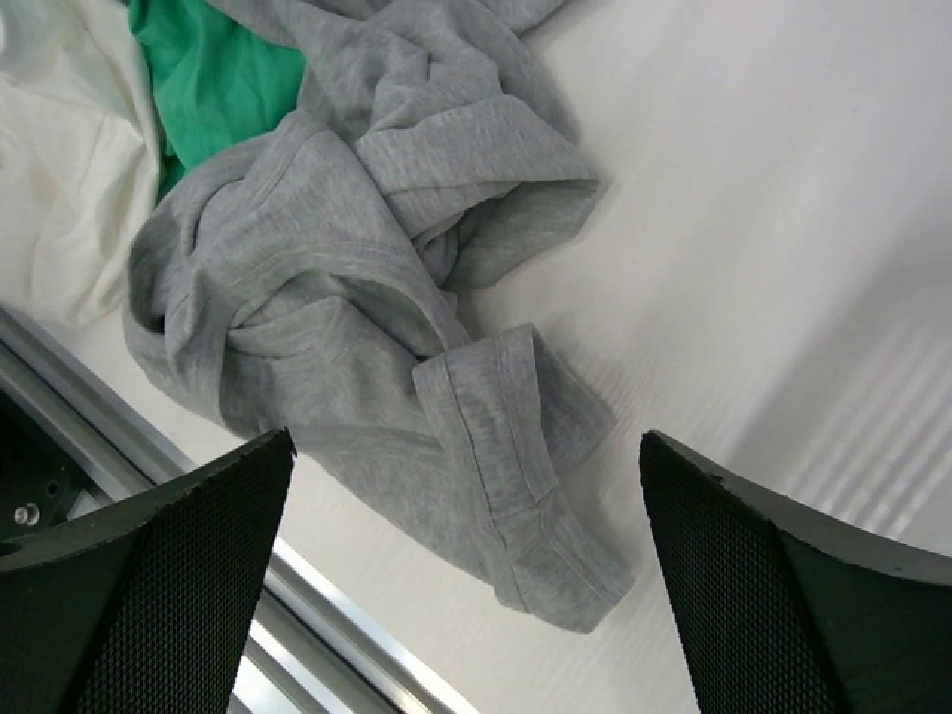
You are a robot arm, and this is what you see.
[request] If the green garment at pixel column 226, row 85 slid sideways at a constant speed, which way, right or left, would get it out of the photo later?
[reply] Right
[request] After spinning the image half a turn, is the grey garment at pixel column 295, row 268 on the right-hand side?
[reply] Yes
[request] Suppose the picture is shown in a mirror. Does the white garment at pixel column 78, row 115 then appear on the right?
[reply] Yes
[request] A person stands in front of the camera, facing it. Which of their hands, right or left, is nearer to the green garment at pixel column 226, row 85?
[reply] Right
